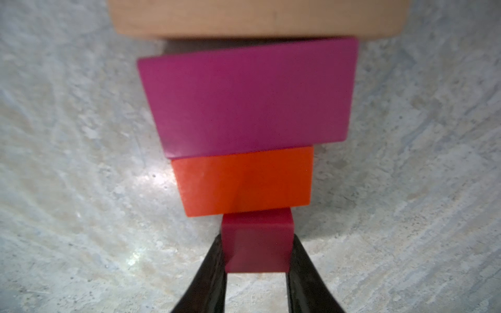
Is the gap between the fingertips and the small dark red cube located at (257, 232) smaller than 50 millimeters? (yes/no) Yes.
